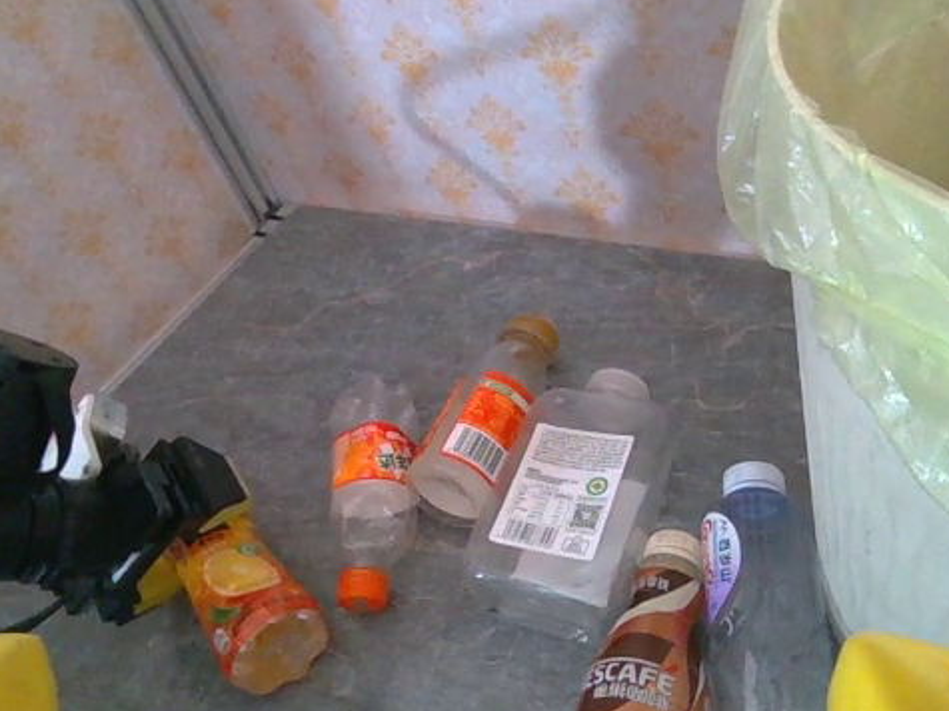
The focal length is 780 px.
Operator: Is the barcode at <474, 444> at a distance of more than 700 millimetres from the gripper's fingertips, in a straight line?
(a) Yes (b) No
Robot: b
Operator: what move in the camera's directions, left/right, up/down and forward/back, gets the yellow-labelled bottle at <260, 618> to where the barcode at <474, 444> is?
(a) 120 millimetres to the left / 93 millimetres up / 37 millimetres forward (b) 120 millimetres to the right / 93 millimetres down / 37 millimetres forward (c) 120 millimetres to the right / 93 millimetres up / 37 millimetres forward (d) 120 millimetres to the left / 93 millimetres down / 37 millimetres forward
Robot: c
